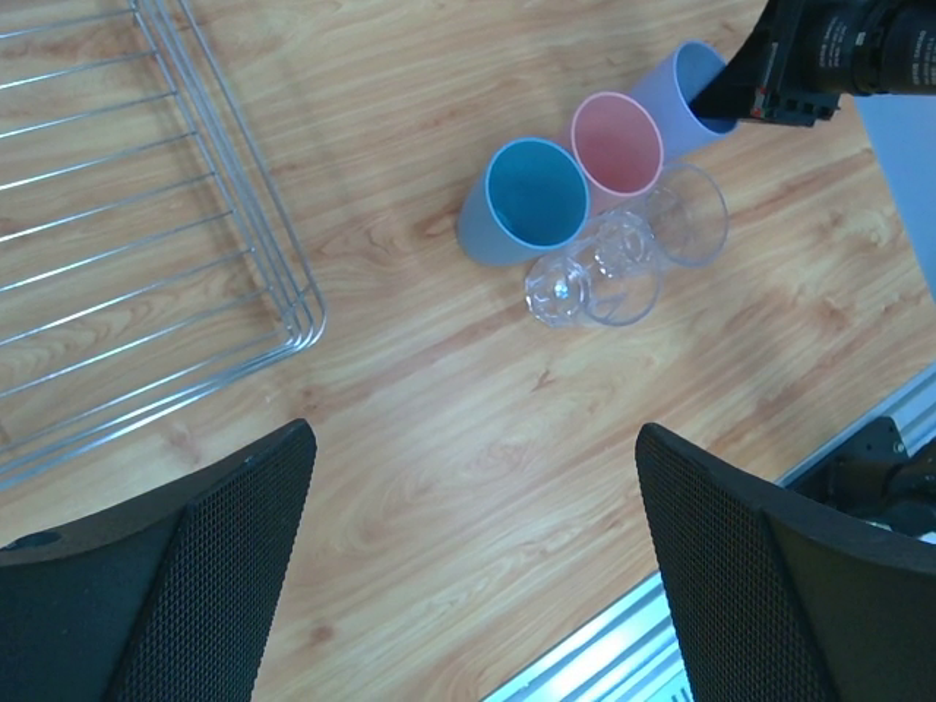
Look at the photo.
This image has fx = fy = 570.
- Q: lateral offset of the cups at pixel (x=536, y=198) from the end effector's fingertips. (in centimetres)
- Right 4.4 cm
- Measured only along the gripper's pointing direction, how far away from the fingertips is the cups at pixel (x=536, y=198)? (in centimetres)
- Approximately 29.7 cm
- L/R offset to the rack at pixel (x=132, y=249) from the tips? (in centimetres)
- Left 24.1 cm
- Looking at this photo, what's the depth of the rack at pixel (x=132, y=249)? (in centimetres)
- Approximately 39.4 cm
